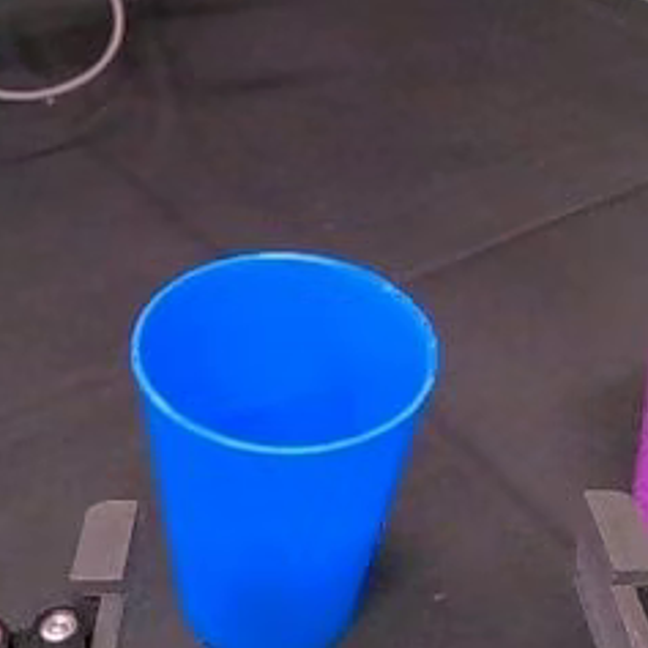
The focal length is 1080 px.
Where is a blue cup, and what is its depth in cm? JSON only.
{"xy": [285, 365], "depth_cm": 26.5}
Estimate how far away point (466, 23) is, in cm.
58.5
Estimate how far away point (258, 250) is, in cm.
39.6
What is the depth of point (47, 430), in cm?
31.3
